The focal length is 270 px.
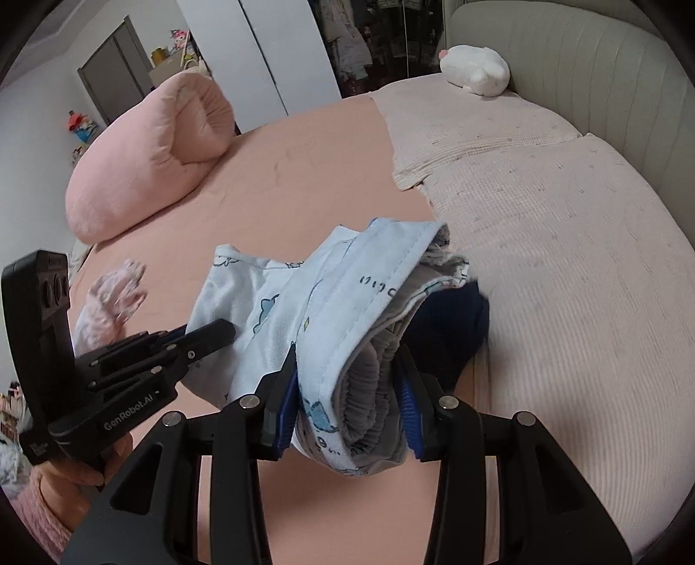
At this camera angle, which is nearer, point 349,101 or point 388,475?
point 388,475

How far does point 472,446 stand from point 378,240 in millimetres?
79

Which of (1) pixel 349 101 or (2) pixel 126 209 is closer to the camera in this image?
(2) pixel 126 209

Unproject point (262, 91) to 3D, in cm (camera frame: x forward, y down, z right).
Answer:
(143.2, -136.2, -57.7)

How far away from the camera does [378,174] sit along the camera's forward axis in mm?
504

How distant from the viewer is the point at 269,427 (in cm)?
6.9

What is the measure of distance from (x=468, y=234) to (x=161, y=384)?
35.6 cm

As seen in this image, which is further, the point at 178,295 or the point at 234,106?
the point at 234,106

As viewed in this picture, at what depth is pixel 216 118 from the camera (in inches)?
30.48

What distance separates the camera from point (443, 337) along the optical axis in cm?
25.1

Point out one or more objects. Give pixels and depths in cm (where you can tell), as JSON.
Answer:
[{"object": "pink crumpled garment", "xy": [113, 300]}, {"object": "pink duvet", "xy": [152, 161], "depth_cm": 57.5}, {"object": "navy garment", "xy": [448, 335], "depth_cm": 24.9}, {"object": "beige blanket", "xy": [565, 261], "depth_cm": 23.2}, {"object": "pajamas", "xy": [330, 304], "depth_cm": 9.9}]

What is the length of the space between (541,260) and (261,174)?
2.189 ft

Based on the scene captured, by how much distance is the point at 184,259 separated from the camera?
531mm

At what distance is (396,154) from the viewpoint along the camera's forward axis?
0.52 m

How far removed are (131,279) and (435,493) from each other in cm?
74.6

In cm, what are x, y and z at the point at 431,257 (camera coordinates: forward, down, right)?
(9.8, -1.1, 3.3)

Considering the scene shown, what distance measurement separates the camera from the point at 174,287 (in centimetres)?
48.3

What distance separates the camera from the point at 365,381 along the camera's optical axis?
4.01 inches
